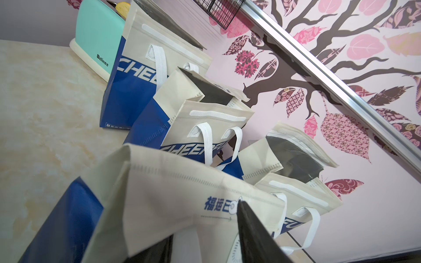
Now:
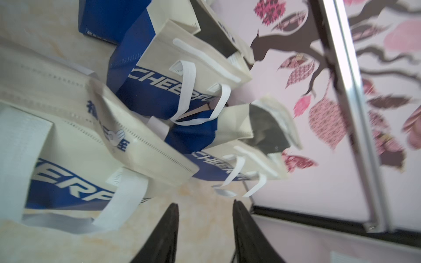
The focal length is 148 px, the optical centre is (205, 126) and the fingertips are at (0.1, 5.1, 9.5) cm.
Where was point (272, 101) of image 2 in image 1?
[286, 126]
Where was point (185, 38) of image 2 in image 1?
[198, 107]
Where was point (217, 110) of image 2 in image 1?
[235, 152]
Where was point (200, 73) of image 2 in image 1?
[213, 127]
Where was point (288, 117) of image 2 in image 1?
[306, 138]
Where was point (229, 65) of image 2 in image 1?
[234, 110]
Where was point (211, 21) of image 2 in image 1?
[209, 86]
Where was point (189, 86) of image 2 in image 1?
[209, 142]
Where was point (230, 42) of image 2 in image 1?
[227, 93]
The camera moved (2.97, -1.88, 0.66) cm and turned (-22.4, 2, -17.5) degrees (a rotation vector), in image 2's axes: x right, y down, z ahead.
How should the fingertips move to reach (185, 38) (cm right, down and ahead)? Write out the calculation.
In image 1: (198, 107)
Lens distortion: small
Corrected for the turn = (198, 107) rotated by (22.4, -2, 17.5) degrees = (208, 40)
Parallax in x = 208 - 185 = 23 px
Pixels from centre = 208 - 205 = 3 px
Depth = (focal length * move right - pixels from centre * move ahead) / parallax = (148 * 2.97 - 3 * 0.66) / 23 = (439.56 - 1.98) / 23 = 437.58 / 23 = 19.0 cm
Right of the camera: about -2.6 cm
Down from the camera: about -10.5 cm
From the fingertips = (right, down, depth) - fingertips = (-2.6, -10.5, 19.0) - (0.1, 5.1, 9.5) = (-2.7, -15.6, 9.5) cm
If I closed now, would that point be between the fingertips? no
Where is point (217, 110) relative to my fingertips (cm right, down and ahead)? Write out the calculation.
In image 1: (235, 152)
Lens distortion: small, but non-square pixels can throw off triangulation
Estimated depth: about 29.7 cm
Right of the camera: about 2.4 cm
Down from the camera: about -3.0 cm
From the fingertips = (right, down, depth) - fingertips = (2.4, -3.0, 29.7) - (0.1, 5.1, 9.5) = (2.3, -8.1, 20.2) cm
If I closed now, would that point be between the fingertips? no
